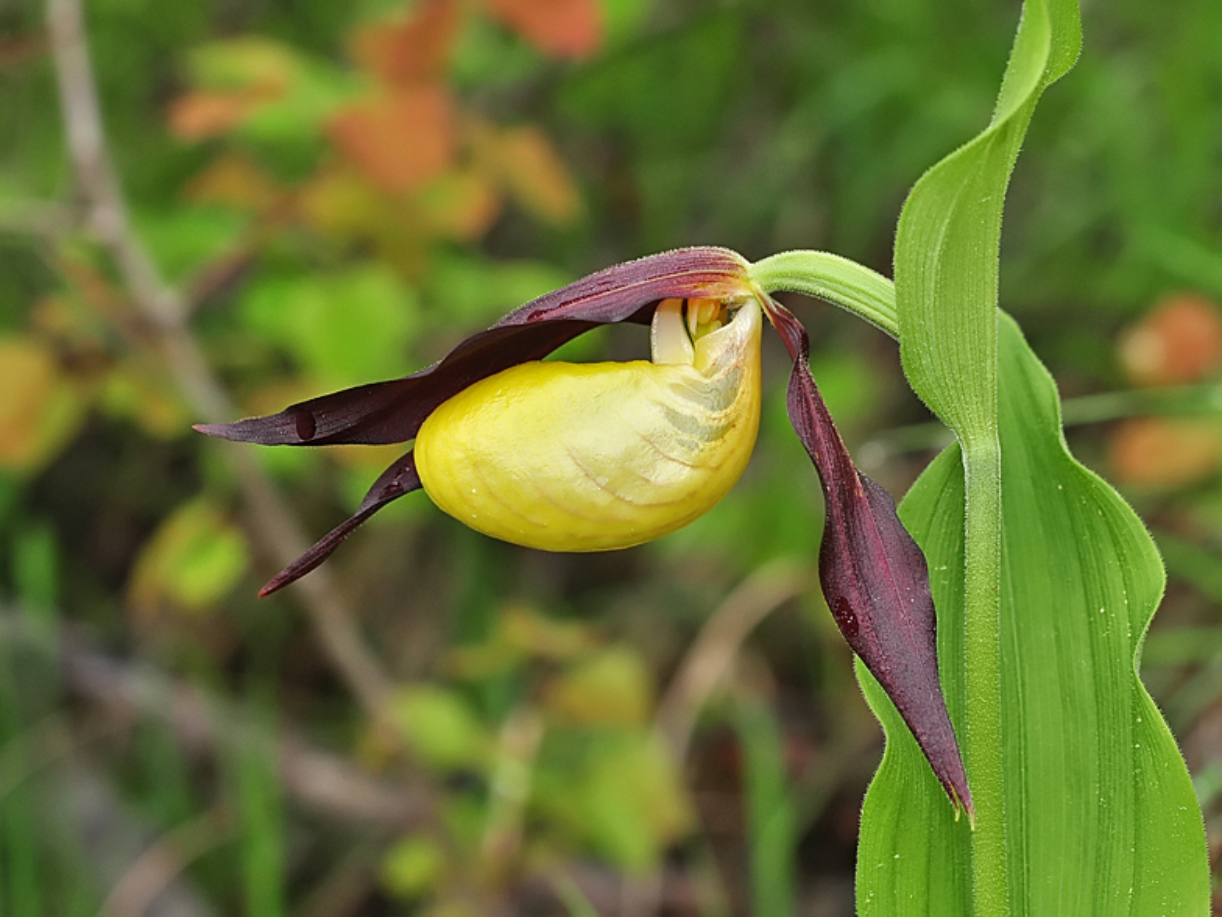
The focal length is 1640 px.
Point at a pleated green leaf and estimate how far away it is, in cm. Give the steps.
Location: (1049, 691)
Edge pixels: (1012, 322), (1049, 911)
Size in pixels = sqrt((1049 - 1012)**2 + (911 - 322)**2) = 590 px
Real size ~ 5.9 cm
Distance = focal length * real size / size in pixels = 1640 * 5.9 / 590 = 16.4 cm
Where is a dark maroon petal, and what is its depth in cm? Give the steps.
Location: (499, 351)
Edge pixels: (200, 431), (738, 258)
Size in pixels = sqrt((738 - 200)**2 + (431 - 258)**2) = 565 px
Real size ~ 5.5 cm
Distance = focal length * real size / size in pixels = 1640 * 5.5 / 565 = 16.0 cm
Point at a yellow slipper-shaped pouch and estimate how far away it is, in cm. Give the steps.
Location: (602, 437)
Edge pixels: (430, 496), (758, 381)
Size in pixels = sqrt((758 - 430)**2 + (496 - 381)**2) = 348 px
Real size ~ 3.3 cm
Distance = focal length * real size / size in pixels = 1640 * 3.3 / 348 = 15.6 cm
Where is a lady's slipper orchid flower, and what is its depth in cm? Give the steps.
Location: (633, 454)
Edge pixels: (203, 429), (920, 554)
Size in pixels = sqrt((920 - 203)**2 + (554 - 429)**2) = 728 px
Real size ~ 6.8 cm
Distance = focal length * real size / size in pixels = 1640 * 6.8 / 728 = 15.3 cm
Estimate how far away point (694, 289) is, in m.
0.159
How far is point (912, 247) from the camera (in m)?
0.141
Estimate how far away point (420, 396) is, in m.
0.160
